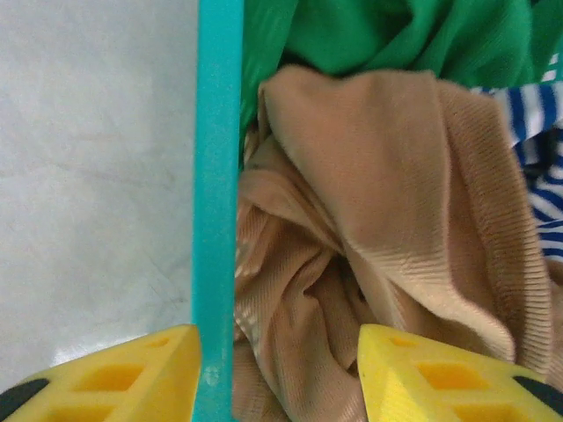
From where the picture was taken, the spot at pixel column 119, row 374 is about 71 mm away.
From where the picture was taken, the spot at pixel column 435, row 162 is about 119 mm away.
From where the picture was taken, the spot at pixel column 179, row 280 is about 205 mm away.
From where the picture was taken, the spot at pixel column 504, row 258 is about 114 mm away.
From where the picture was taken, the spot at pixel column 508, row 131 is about 117 mm away.
